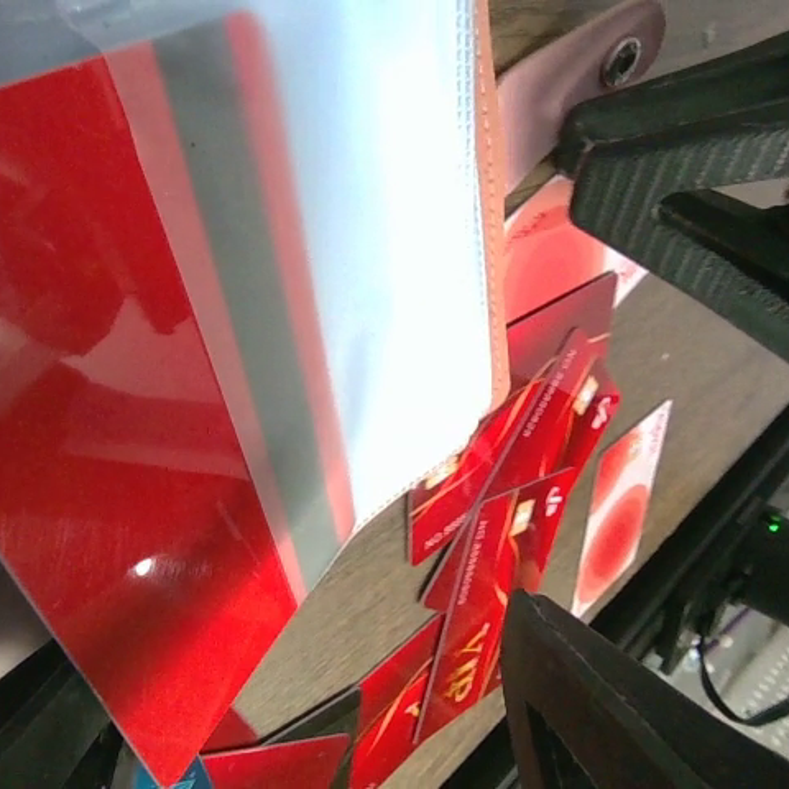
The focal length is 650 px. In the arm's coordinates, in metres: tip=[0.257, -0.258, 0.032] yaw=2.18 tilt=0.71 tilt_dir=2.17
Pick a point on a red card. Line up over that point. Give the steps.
Red card: pixel (308, 763)
Spot straight below the gripper: (275, 591)
Offset right in the image ≈ 0.018 m
Offset up in the image ≈ -0.076 m
Image right, in the arm's axes = (cos(yaw), sin(yaw)) = (cos(2.18), sin(2.18)) = (-0.572, 0.820)
Image up, in the arm's axes = (-sin(yaw), cos(yaw)) = (-0.820, -0.572)
Move = offset right * image right + offset up * image up = 0.018 * (-0.572, 0.820) + (-0.076) * (-0.820, -0.572) = (0.052, 0.058) m
Target = tip + move = (0.257, -0.258) + (0.052, 0.058) = (0.309, -0.200) m
Length of the move = sqrt(0.052^2 + 0.058^2) = 0.078 m
Lined up before the move (within 0.02 m)? 0.078 >= 0.02, so no
